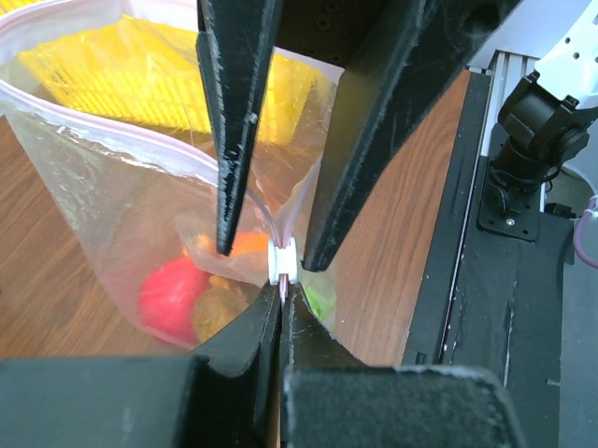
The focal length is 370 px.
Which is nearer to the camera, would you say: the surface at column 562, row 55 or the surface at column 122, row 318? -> The surface at column 562, row 55 is closer.
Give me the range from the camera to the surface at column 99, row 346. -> I'd say 0.386 metres.
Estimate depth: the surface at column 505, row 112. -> 0.408 metres or so.
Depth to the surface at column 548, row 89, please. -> Around 0.364 metres.
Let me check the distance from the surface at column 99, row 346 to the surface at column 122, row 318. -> It's about 0.035 metres.
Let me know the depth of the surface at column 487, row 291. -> The camera is 0.406 metres from the surface at column 487, row 291.
